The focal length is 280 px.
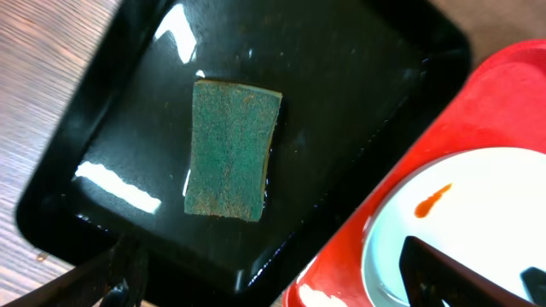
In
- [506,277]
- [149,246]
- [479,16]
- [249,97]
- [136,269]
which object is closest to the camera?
[136,269]

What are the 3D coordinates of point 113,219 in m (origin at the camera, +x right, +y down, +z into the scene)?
(-0.131, 0.053, 0.223)

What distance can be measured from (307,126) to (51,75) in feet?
0.603

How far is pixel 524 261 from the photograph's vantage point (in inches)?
9.98

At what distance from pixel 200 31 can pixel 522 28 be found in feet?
0.753

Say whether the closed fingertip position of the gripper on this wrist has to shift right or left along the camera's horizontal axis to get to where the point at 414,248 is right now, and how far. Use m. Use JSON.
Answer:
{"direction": "right", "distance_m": 0.045}

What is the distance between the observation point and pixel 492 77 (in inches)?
8.07

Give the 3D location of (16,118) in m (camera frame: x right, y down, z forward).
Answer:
(-0.186, -0.026, 0.198)

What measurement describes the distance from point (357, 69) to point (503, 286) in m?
0.253

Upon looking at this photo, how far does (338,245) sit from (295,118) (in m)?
0.118

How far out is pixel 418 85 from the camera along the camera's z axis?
20.2 centimetres

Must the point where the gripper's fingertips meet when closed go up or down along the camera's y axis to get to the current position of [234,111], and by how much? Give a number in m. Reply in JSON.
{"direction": "up", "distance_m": 0.061}

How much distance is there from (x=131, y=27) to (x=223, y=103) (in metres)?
0.073

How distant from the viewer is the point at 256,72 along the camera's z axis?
7.70 inches

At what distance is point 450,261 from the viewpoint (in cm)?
7.5

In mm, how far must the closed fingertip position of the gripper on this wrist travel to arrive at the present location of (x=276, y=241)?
148

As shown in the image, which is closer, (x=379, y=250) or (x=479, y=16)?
(x=479, y=16)

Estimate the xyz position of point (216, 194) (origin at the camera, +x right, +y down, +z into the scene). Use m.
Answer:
(-0.041, 0.028, 0.193)

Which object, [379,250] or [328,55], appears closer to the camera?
[328,55]

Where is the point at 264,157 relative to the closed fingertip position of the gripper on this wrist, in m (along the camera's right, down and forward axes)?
(-0.006, -0.032, 0.091)

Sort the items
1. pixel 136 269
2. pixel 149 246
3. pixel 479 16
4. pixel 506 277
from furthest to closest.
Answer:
pixel 506 277, pixel 149 246, pixel 479 16, pixel 136 269

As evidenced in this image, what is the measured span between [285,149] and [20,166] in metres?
0.202

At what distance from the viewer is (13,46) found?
184mm

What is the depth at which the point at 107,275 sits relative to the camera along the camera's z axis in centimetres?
7.4

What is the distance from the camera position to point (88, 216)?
21.9cm

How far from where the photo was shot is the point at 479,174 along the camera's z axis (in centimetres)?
22.6

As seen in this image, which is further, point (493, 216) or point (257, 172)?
point (493, 216)
